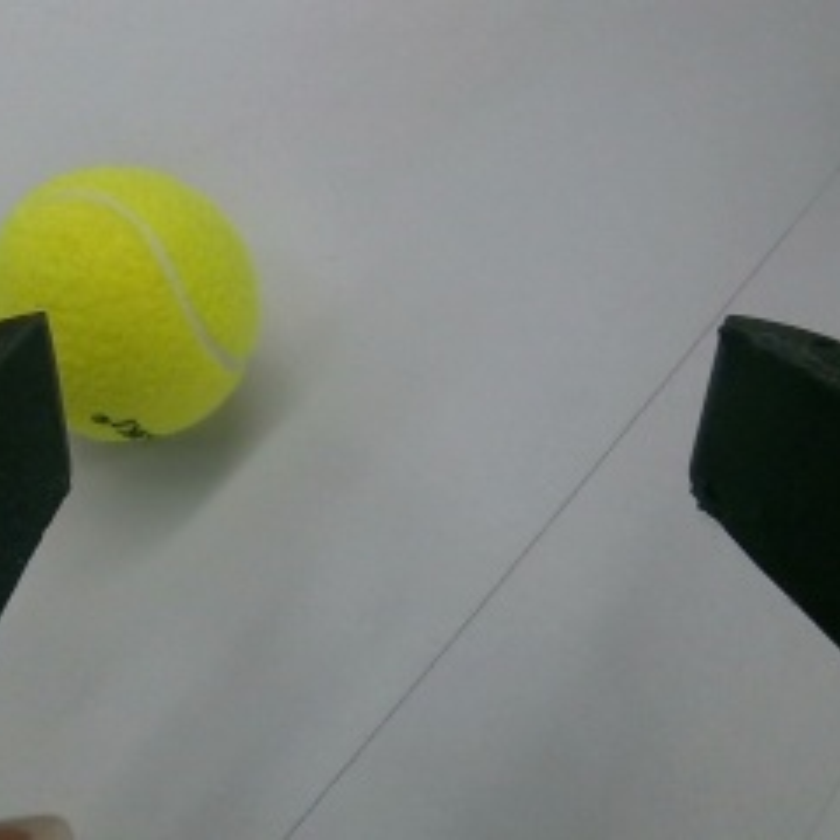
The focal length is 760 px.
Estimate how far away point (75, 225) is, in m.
0.160
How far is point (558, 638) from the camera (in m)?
0.195
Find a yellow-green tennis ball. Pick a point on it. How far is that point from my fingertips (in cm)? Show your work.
Where the fingertips would meet: at (365, 387), depth ≈ 10.8 cm
Yellow-green tennis ball: at (117, 253), depth ≈ 15.9 cm
Ahead = object depth − fingertip depth = 15.9 − 10.8 = 5.1 cm
Right of the fingertips ≈ -5.0 cm
Down from the fingertips ≈ -3.0 cm
Straight-line distance = √(ahead² + right² + down²) = √(5.1² + (-5.0)² + (-3.0)²) = 7.7 cm
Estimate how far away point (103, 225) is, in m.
0.160
